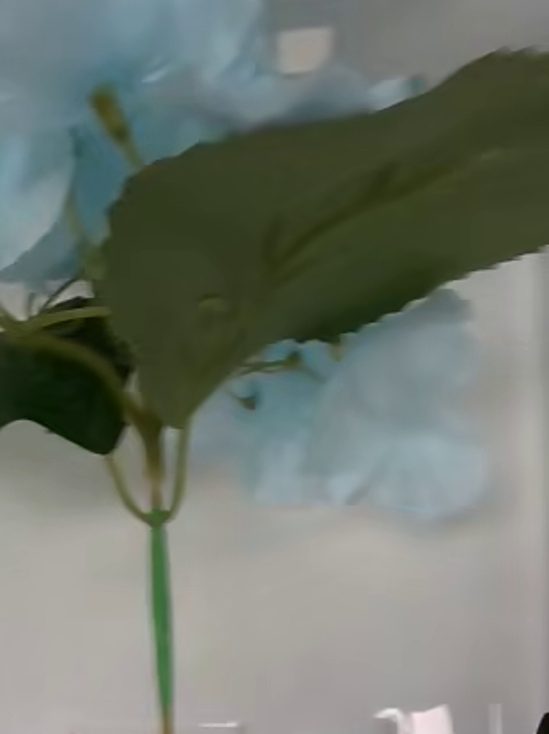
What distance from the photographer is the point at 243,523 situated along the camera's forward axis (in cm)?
23.4

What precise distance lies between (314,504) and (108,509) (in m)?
0.070

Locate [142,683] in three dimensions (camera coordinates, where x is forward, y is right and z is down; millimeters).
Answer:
(236, -46, 111)

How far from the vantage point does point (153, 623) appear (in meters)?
0.234

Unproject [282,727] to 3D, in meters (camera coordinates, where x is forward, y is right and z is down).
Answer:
(0.236, 0.003, 0.125)

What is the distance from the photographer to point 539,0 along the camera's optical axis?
0.235m

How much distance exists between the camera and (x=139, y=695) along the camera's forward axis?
0.236m

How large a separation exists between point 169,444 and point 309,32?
0.146m

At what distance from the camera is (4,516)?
0.769 ft

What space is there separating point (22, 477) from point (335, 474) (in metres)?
0.107

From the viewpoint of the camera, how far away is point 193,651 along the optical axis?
0.235m

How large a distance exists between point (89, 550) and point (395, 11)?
0.208m

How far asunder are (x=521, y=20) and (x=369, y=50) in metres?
0.050

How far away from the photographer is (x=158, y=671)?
0.770ft

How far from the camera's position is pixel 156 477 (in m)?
0.230

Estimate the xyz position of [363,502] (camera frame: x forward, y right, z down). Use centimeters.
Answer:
(23.3, 3.0, 4.5)

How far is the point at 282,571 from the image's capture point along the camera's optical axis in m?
0.234

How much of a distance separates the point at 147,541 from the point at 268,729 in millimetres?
78
